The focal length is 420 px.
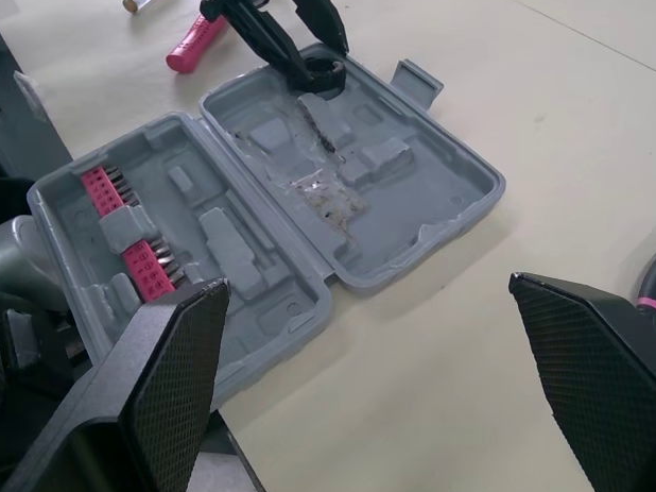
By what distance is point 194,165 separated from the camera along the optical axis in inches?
11.40

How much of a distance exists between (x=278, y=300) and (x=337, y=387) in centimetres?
5.6

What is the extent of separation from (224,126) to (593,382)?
0.977 ft

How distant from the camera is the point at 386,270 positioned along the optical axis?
0.728 feet

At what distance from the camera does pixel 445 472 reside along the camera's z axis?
0.19m

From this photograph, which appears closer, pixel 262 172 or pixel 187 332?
pixel 187 332

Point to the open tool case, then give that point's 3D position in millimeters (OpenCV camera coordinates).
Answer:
(414, 206), at (54, -25, 261)

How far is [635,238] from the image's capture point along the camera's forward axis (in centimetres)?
24.8

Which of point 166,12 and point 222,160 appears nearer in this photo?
point 222,160

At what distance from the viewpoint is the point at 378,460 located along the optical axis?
0.20m

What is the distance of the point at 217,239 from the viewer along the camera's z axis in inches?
9.74

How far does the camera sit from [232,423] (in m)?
0.21

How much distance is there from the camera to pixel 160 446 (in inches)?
2.49

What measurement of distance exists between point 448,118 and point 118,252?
0.810 feet

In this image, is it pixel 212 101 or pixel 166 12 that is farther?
pixel 166 12

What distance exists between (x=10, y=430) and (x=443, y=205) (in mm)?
283

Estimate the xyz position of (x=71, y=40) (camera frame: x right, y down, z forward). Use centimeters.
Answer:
(-25.1, -20.1, 40.6)

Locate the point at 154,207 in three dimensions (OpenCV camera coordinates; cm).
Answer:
(-11.5, -2.5, 27.5)
